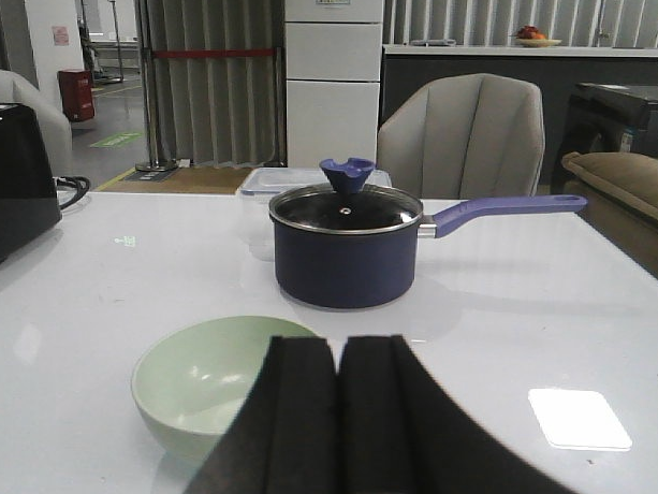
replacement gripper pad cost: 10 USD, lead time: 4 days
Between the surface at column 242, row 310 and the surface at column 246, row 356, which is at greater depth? surface at column 242, row 310
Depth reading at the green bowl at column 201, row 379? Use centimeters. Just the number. 44.0
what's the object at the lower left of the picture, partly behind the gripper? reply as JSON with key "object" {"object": "pale green bowl"}
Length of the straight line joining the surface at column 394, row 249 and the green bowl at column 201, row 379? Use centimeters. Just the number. 22.7
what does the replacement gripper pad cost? 10 USD
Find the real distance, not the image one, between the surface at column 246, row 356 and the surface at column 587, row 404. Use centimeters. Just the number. 27.5
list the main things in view A pale green bowl, a dark blue pan with a lid, a clear plastic container, a white table, chairs, a brown cushion and a grey curtain.
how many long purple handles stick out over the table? There is one long purple handle.
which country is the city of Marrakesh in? Marrakesh is in Morocco.
